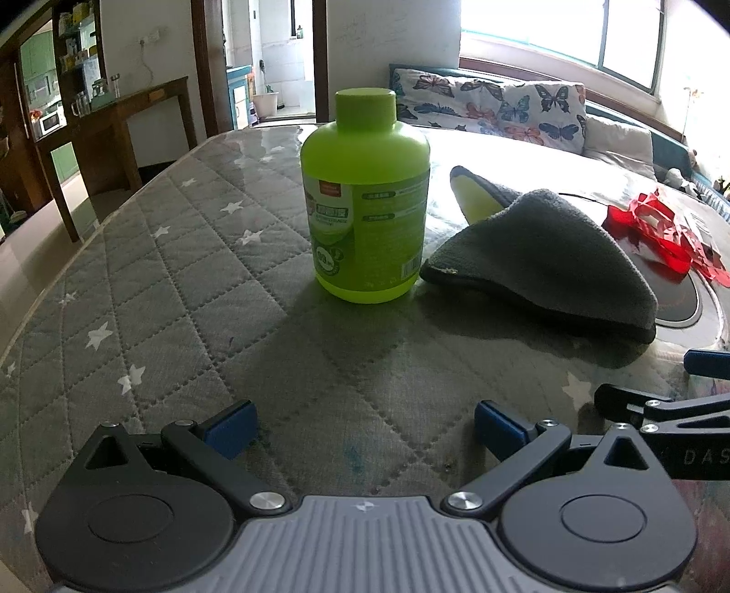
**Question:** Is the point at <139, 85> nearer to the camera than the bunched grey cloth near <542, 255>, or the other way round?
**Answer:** the bunched grey cloth near <542, 255>

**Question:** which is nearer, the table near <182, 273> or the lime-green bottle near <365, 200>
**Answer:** the lime-green bottle

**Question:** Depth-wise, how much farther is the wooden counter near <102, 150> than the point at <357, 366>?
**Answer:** 151.3 cm

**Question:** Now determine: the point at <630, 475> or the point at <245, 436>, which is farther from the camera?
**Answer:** the point at <245, 436>

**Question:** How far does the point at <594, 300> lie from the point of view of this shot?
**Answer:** 18.0 cm

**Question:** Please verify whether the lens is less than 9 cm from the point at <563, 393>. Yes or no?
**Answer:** no

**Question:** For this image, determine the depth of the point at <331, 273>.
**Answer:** 19.2 cm

